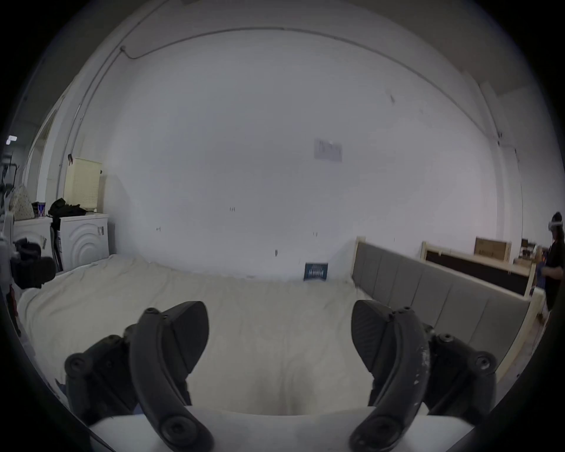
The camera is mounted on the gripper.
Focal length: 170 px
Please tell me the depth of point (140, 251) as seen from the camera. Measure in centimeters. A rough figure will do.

The camera is 111 cm from point (140, 251).

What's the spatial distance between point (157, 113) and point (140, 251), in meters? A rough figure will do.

My estimate is 1.27 m.

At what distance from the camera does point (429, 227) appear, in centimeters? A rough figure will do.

Depth: 128 cm.

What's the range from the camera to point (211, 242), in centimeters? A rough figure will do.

I'd estimate 116 cm.

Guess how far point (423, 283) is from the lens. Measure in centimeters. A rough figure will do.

Maybe 48 cm.

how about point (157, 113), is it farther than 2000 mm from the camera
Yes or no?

no

